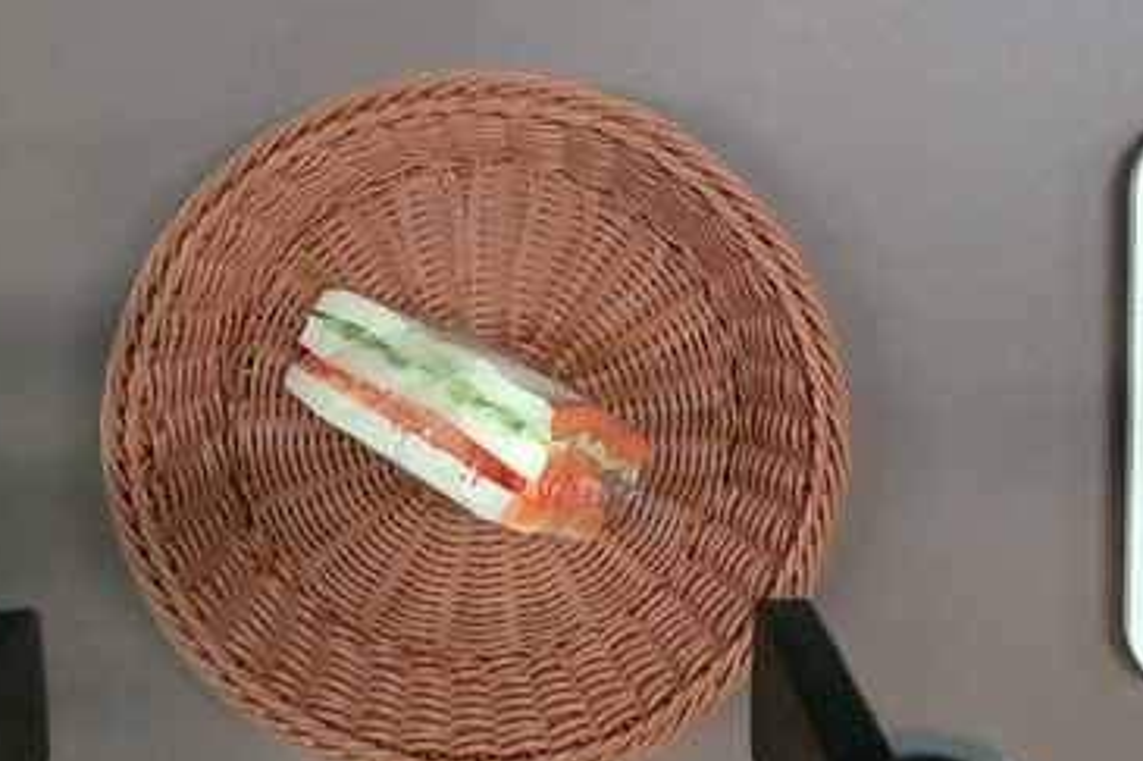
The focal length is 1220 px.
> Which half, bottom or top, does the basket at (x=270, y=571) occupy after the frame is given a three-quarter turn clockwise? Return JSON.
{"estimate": "bottom"}
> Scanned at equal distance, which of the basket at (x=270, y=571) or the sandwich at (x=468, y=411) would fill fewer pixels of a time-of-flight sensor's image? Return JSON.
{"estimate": "the sandwich"}
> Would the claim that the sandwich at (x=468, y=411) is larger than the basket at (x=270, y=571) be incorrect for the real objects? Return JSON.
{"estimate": "yes"}
